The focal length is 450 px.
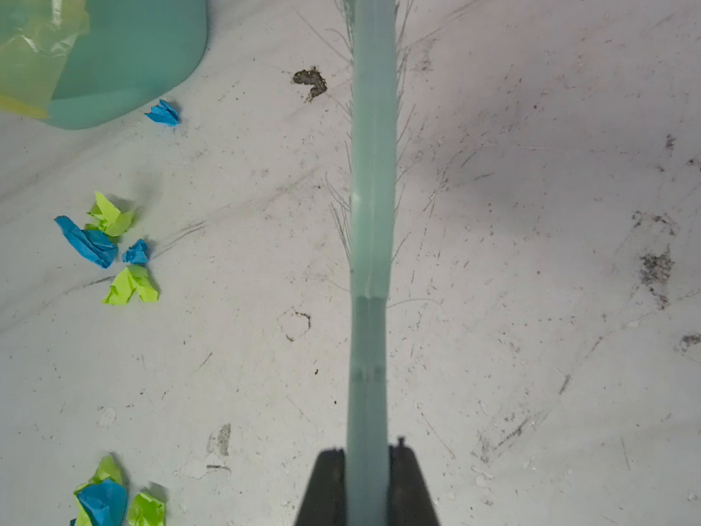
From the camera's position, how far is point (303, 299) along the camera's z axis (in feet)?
1.01

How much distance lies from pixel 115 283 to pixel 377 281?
1.048 feet

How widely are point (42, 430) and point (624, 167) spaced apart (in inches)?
17.75

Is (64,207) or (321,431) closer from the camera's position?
(321,431)

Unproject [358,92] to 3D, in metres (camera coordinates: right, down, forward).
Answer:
(0.002, -0.034, 0.091)

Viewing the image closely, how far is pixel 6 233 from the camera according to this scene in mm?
428

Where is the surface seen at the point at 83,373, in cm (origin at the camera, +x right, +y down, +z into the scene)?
(-20.8, 7.9, 36.7)

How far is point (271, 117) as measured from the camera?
13.44 inches

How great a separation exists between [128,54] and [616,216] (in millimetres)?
346

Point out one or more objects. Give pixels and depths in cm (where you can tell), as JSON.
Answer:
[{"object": "lone blue wad", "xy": [161, 113], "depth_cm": 37.2}, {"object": "pale green hand brush", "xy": [374, 140]}]

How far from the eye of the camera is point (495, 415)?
25.7 centimetres

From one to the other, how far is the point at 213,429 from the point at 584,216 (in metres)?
0.27

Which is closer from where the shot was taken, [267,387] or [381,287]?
[381,287]

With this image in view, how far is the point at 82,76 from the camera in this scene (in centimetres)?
32.4

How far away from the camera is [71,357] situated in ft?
1.23

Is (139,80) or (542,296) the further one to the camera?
(139,80)

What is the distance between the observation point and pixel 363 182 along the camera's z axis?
9.1 cm

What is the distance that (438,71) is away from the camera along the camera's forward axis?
0.30 metres
